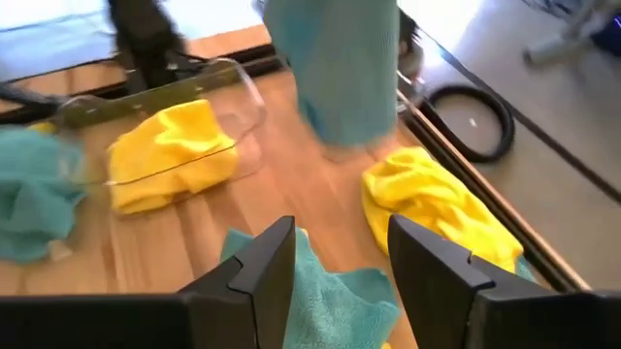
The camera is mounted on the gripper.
To drag the yellow towel at (179,135) across to the teal microfiber towel at (40,197), does it go up or down in the image?
Answer: down
To bring the teal microfiber towel at (40,197) to the yellow towel at (179,135), should the robot move it toward the left or the right side of the image?
Answer: right
Robot gripper fingers open to 11 cm: is the yellow towel at (179,135) too wide to fit between them?
Answer: yes
